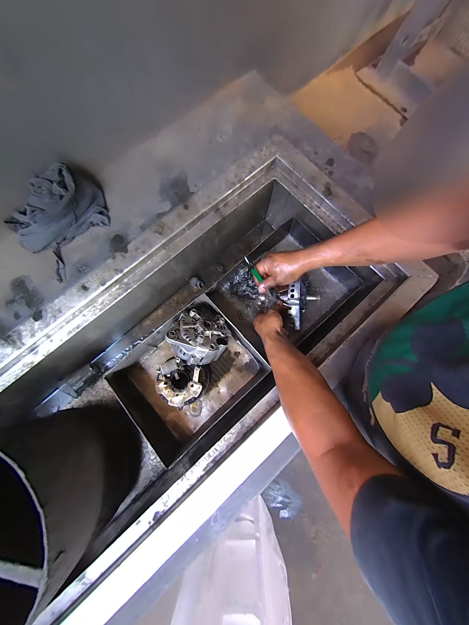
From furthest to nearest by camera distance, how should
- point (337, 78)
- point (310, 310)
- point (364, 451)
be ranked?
1. point (337, 78)
2. point (310, 310)
3. point (364, 451)

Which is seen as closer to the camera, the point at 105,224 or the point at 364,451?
the point at 364,451

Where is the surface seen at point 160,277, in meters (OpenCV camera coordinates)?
(-0.191, -0.090, 0.541)

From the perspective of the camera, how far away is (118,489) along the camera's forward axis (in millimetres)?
499

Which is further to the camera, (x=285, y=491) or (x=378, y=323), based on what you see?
(x=285, y=491)

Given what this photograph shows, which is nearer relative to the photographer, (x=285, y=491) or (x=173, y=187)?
(x=173, y=187)

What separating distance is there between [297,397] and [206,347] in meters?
0.242

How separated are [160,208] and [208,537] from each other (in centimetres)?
68.3

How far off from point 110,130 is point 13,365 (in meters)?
0.558

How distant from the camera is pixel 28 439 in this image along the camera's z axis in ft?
1.223

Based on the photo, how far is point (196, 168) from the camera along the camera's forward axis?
518 millimetres

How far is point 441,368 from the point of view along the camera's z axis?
22.1cm

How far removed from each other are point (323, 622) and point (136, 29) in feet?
7.652

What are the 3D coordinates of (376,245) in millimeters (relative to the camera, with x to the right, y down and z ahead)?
(253, -120, 372)

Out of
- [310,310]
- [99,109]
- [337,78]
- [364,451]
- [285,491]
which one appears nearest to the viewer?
[364,451]

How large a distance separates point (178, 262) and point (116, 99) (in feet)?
1.138

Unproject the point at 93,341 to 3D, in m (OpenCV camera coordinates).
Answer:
(-0.371, 0.078, 0.550)

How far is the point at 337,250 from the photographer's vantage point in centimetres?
40.9

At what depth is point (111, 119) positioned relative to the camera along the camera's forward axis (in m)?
0.453

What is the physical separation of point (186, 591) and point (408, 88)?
178.7cm

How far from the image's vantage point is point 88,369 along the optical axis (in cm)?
60.3

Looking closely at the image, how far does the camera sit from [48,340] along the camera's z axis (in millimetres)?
464

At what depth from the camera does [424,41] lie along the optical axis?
0.750m
